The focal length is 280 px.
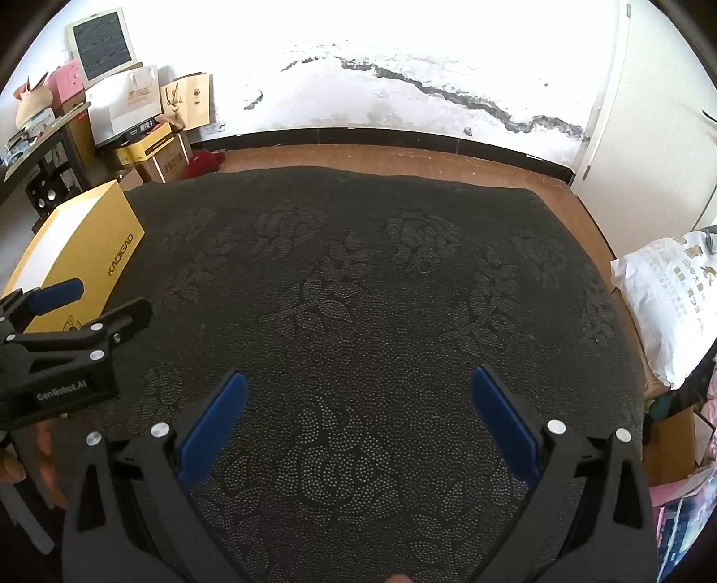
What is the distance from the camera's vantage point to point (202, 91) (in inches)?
41.01

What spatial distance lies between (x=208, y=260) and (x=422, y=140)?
1.424 m

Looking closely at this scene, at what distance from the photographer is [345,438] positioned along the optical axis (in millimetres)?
185

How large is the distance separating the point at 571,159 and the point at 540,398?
177.4 cm

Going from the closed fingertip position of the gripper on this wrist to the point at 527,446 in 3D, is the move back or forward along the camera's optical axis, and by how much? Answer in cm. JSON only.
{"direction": "back", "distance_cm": 7.0}

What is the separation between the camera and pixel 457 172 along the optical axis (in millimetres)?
1245

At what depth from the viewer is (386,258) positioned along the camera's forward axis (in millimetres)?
290

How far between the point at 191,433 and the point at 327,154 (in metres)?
1.500

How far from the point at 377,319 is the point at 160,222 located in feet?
1.221

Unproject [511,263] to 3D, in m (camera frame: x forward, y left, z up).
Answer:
(0.289, -0.178, 0.036)

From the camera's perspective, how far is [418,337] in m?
0.235

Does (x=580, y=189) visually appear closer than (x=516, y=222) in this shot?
No

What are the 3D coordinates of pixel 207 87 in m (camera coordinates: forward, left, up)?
(1.044, 0.867, 1.169)

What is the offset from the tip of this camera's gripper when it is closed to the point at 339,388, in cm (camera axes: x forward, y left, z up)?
(7.9, 1.8, -3.8)

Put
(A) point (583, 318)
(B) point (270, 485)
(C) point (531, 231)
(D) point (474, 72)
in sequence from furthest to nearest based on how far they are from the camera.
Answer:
(D) point (474, 72) > (C) point (531, 231) > (A) point (583, 318) > (B) point (270, 485)

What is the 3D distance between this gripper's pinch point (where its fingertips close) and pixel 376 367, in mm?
94

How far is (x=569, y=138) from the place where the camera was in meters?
1.078

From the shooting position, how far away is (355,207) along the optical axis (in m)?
0.342

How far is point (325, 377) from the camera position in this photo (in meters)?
0.213

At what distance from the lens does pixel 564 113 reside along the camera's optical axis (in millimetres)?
972

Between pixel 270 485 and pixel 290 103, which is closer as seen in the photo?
pixel 270 485

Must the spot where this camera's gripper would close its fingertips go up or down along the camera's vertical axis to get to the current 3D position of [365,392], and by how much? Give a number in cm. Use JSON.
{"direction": "down", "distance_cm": 4.1}

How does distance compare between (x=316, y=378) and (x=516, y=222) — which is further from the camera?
(x=516, y=222)

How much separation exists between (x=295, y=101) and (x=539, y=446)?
5.404 feet

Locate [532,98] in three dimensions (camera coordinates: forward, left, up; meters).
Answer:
(0.979, -0.931, 1.056)

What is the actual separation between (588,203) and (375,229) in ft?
5.237

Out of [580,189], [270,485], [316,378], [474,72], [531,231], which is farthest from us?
[580,189]
